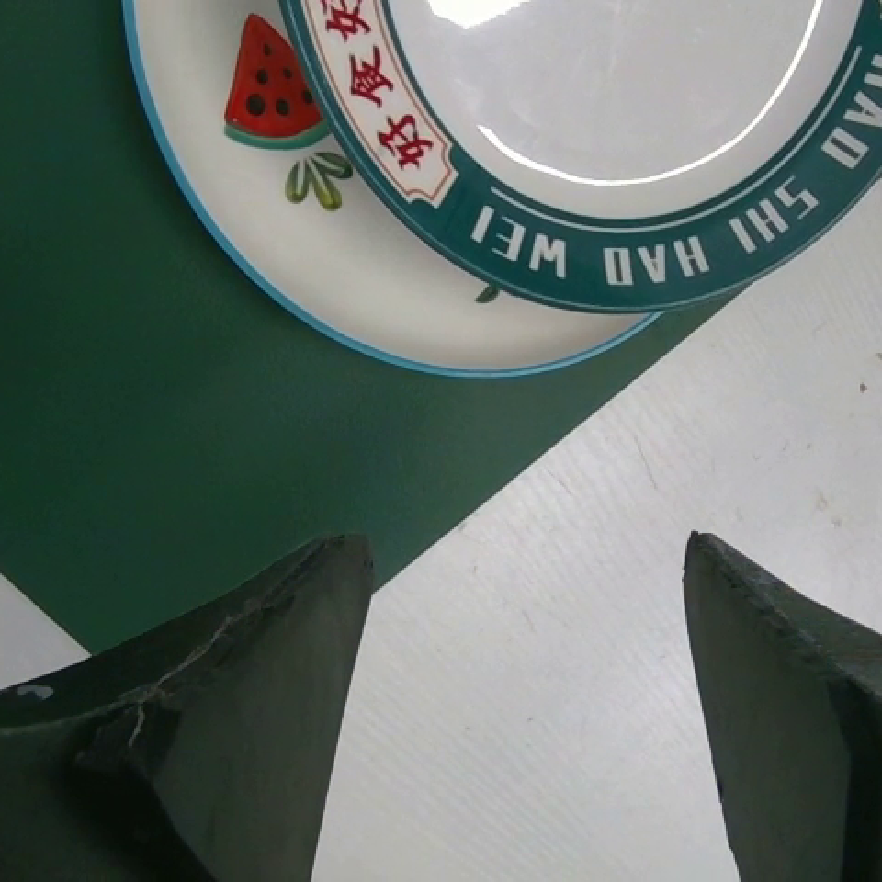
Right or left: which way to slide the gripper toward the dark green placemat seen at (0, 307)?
Left
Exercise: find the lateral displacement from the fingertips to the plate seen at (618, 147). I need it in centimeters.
Right: 2.8 centimetres
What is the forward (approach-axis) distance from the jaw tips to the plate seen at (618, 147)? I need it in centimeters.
15.1 centimetres
